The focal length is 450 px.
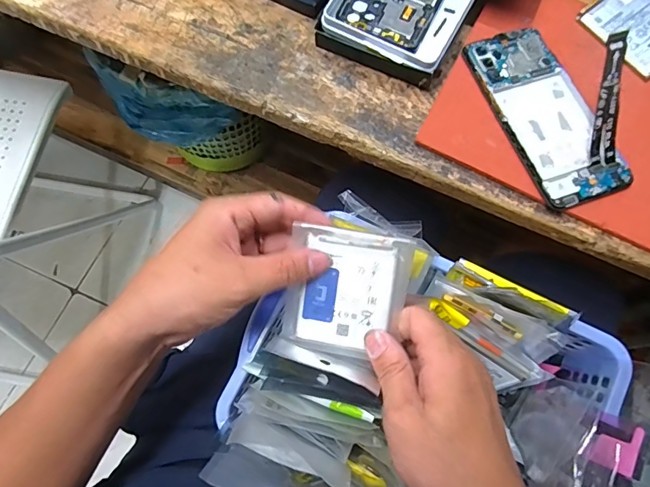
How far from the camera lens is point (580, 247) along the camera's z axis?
33.9 centimetres

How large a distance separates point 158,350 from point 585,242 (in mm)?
310

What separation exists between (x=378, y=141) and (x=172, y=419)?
294mm

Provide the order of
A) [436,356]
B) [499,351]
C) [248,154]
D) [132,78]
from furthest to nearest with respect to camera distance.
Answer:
1. [248,154]
2. [132,78]
3. [499,351]
4. [436,356]

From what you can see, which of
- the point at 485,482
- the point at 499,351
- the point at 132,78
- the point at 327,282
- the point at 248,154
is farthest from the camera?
the point at 248,154

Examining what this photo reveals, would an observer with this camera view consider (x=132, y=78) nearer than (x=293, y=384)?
No

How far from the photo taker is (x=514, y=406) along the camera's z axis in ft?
1.205

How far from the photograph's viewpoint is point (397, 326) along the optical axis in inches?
12.29

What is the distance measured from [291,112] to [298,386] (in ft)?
0.675

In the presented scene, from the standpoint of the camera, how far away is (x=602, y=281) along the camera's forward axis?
0.491 m

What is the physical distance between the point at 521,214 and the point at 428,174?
7.5 centimetres

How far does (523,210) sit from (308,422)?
0.215 meters

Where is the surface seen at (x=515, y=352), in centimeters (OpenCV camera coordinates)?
(14.4, 8.3, 34.4)

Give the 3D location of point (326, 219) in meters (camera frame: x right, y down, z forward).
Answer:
(0.001, -0.017, 0.329)

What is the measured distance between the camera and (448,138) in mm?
349

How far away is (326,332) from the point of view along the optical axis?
12.55 inches

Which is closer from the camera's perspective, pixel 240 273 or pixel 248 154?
pixel 240 273

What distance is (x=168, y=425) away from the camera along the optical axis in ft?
1.306

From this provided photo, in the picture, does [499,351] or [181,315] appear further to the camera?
[499,351]

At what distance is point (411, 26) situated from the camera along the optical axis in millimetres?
364

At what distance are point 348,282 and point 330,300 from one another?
0.018 meters

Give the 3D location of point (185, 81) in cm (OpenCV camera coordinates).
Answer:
(-11.5, -13.3, 37.2)

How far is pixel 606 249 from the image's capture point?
0.333 metres
